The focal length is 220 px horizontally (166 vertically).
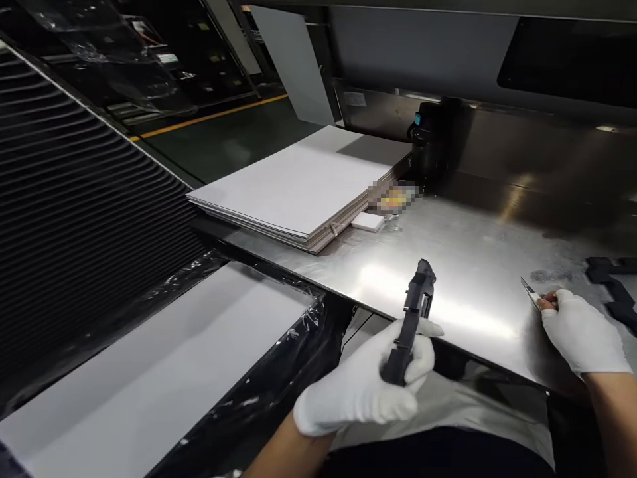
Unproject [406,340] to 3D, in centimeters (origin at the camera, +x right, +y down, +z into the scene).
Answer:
(8.6, 14.0, 21.0)

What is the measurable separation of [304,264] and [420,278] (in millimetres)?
294

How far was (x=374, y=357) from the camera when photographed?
0.686ft

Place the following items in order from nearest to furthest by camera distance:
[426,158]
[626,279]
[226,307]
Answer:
[626,279]
[426,158]
[226,307]

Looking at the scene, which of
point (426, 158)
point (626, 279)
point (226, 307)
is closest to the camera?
point (626, 279)

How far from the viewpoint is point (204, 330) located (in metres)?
0.586

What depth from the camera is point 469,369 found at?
41.4 centimetres

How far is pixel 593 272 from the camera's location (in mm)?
255

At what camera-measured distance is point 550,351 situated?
227 millimetres

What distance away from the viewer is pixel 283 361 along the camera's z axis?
46.5cm

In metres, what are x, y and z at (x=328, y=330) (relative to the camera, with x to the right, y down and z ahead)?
(0.023, 0.262, 0.503)

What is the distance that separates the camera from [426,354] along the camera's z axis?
0.199 m

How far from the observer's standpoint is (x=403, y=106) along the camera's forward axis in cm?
54.7

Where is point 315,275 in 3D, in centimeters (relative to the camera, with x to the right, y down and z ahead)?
(-0.3, 9.4, 46.2)

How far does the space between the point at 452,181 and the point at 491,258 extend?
1.191ft

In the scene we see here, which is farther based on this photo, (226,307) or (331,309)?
(226,307)

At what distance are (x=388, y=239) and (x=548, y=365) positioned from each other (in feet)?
1.279

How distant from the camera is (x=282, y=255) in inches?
20.38

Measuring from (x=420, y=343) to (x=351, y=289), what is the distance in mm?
217

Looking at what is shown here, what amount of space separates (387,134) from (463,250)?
570 mm

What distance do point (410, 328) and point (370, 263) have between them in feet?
0.743

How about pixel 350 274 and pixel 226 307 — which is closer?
pixel 350 274

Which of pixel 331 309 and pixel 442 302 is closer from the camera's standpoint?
pixel 442 302
